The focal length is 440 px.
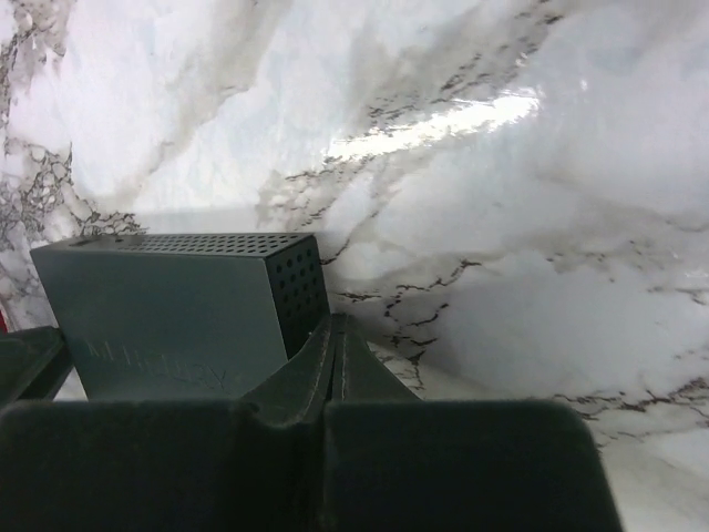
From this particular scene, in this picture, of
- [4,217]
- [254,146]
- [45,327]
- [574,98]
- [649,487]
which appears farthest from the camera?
[4,217]

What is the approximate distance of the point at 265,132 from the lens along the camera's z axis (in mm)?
142

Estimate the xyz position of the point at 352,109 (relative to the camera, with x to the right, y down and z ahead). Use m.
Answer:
(-0.001, -0.045, 0.124)

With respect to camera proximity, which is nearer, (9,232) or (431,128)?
(431,128)

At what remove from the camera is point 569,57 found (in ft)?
0.306

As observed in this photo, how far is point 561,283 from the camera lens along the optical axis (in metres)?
0.110

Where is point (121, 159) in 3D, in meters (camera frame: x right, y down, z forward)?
(-0.103, -0.048, 0.188)

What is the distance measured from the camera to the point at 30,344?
21.9cm

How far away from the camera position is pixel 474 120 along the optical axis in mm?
108

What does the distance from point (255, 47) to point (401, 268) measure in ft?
0.269

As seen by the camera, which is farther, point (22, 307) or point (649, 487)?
point (22, 307)

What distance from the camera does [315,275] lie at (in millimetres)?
147

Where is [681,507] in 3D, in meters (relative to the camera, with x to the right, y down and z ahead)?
(0.086, 0.063, 0.114)

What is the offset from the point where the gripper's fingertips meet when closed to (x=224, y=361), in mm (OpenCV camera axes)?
(-42, 14, 7)

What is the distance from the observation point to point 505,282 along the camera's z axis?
0.118 m

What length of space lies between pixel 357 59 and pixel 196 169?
79 millimetres

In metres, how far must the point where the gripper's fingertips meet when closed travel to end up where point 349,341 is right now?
0.034

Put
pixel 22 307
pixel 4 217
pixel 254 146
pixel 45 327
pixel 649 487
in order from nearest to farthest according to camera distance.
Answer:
pixel 649 487
pixel 254 146
pixel 45 327
pixel 4 217
pixel 22 307

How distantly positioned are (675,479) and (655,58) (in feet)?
0.338

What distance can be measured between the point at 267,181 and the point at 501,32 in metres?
0.085

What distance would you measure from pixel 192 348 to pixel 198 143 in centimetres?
7.7

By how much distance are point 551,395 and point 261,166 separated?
0.115 meters

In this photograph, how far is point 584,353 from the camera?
11.3cm

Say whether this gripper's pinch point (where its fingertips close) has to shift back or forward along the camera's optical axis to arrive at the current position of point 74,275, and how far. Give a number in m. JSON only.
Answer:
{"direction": "forward", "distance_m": 0.043}

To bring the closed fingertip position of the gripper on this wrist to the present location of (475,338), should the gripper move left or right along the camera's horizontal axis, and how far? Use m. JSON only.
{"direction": "right", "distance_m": 0.041}

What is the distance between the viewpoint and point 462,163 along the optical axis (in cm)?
11.3

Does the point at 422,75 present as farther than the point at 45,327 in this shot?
No
